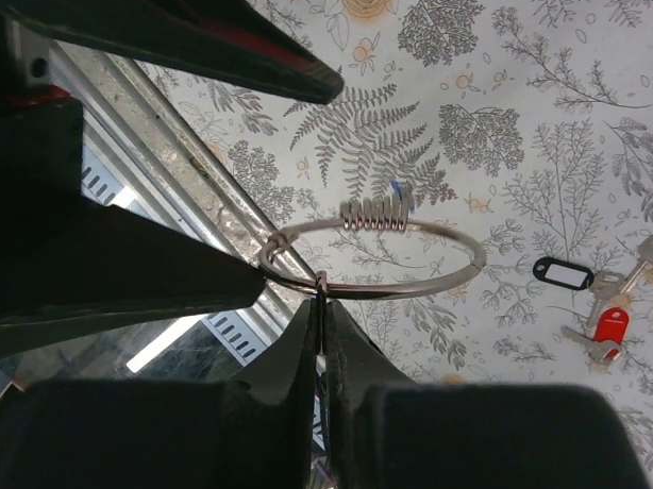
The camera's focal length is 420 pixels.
[request] Need depth of pixel (389, 270) from the camera. Round it. Reply in plain English.
[reply] Looks like 38 centimeters.
[request] Say the depth of pixel (437, 272). Round it. Reply in plain English.
[reply] Roughly 37 centimeters.
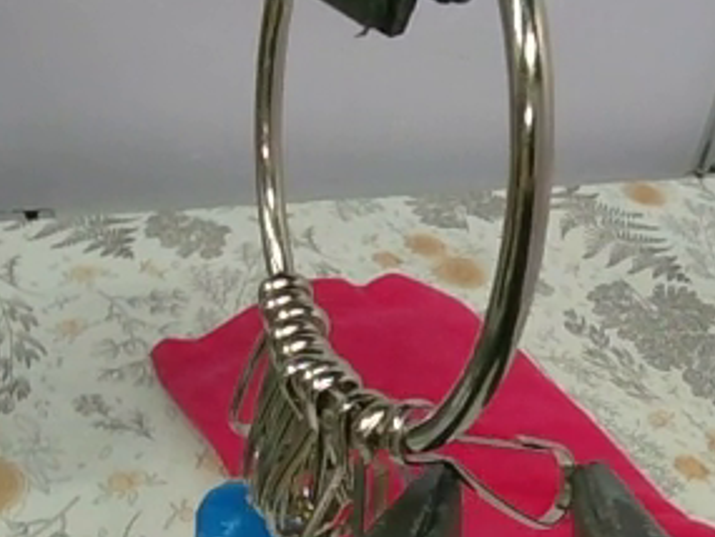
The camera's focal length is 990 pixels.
[request] Need depth of pixel (242, 174) from the camera. Round it. Reply in plain English.
[reply] Looks like 85 centimeters.
[request] Say the depth of pixel (227, 18). Round it. Reply in plain English.
[reply] Roughly 78 centimeters.
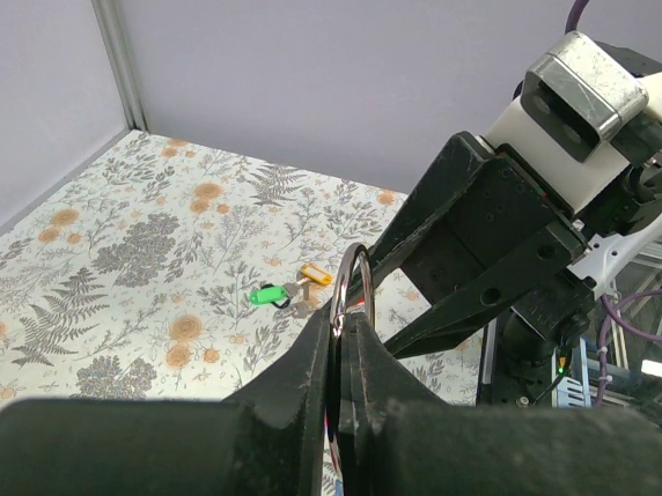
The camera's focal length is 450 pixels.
[request] Need depth of pixel (401, 293) from the camera. Round it. Reply in plain English.
[reply] Looks like 63 centimeters.
[request] Say the depth of pixel (189, 183). Round it. Reply in plain English.
[reply] Roughly 78 centimeters.
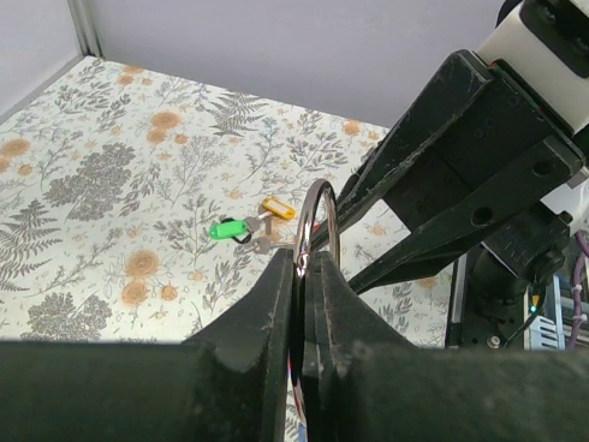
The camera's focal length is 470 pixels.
[request] Need depth of pixel (120, 186) from the camera. Round it. Reply in plain English.
[reply] Looks like 65 centimeters.
[request] Say the depth of pixel (218, 246). Round it. Reply in plain English.
[reply] Roughly 60 centimeters.
